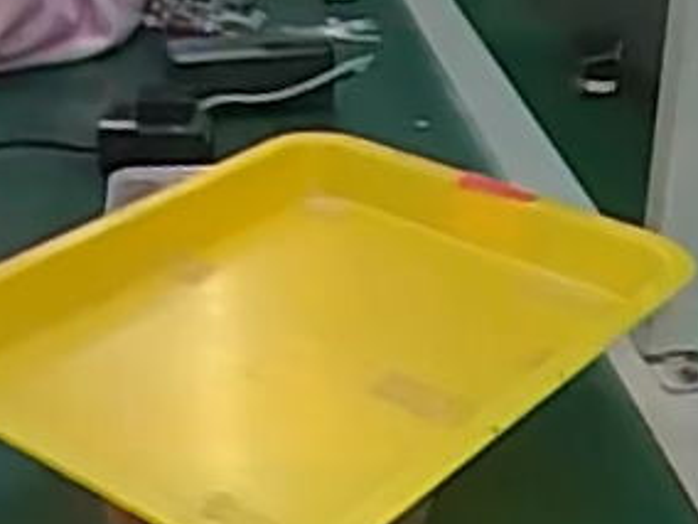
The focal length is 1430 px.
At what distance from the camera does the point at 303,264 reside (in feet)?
2.41

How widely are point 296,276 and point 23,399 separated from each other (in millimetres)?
171

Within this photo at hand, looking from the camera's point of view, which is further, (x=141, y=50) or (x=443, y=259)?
(x=141, y=50)

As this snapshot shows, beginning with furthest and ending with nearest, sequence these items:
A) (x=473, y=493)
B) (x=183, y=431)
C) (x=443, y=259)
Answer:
(x=443, y=259), (x=473, y=493), (x=183, y=431)

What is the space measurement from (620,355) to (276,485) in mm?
283

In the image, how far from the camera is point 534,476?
679 millimetres

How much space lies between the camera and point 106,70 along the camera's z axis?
1.12m

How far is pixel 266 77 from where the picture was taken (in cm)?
101.5

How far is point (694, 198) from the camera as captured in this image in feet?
3.08

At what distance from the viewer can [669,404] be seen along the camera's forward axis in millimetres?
750

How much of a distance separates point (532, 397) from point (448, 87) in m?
0.61

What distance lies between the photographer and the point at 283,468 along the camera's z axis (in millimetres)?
582

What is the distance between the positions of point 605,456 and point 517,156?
525 mm

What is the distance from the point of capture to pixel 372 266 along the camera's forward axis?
2.438ft

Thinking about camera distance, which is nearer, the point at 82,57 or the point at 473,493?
the point at 473,493

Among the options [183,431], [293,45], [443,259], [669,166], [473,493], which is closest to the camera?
[183,431]

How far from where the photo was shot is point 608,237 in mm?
737

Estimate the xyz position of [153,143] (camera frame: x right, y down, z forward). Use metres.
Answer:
(-0.133, -0.080, 0.967)

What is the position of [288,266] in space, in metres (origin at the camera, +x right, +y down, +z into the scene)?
(-0.031, 0.003, 0.727)

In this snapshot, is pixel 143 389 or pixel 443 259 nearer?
pixel 143 389

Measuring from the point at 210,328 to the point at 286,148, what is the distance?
17.0 cm

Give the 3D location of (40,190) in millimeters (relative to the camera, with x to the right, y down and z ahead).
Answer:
(-212, -49, 975)

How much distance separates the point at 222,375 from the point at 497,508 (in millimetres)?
143
